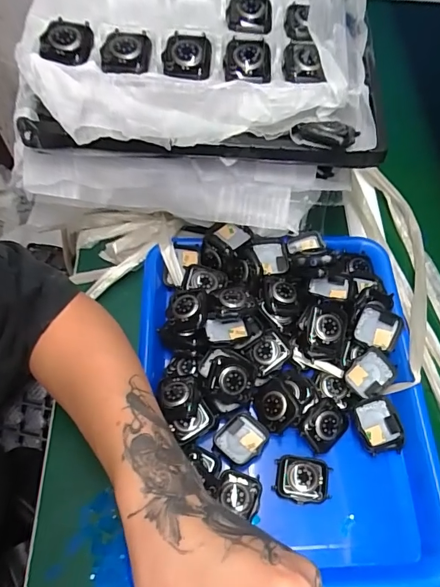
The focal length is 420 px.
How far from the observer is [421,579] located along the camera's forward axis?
0.866 feet

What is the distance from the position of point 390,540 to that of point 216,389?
191 millimetres

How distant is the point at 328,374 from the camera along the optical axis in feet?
1.24

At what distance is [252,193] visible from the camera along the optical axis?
0.41 m

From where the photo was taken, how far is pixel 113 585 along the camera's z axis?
0.29 meters

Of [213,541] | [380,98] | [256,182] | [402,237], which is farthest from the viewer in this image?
[380,98]

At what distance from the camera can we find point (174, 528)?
0.576 feet

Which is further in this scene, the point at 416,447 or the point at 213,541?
the point at 416,447

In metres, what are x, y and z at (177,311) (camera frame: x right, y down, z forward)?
(-0.037, 0.023, 0.389)

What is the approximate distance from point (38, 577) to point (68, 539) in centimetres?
3.3

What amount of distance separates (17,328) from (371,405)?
0.952 ft

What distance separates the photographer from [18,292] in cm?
30.1

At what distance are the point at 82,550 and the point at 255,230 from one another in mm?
330

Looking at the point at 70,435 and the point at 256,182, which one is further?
the point at 256,182

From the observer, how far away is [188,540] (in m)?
0.17

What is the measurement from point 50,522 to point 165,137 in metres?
0.33

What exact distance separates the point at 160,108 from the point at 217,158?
5.8 centimetres

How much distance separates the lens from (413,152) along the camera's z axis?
100.6 cm

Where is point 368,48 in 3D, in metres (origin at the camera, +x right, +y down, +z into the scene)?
(0.143, -0.220, 0.438)

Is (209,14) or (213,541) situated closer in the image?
(213,541)

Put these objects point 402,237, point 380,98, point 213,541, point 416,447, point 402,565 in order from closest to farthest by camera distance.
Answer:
point 213,541
point 402,565
point 416,447
point 402,237
point 380,98

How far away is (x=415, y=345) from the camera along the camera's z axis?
373mm

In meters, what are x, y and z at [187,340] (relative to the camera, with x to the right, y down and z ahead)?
(-0.028, 0.049, 0.383)
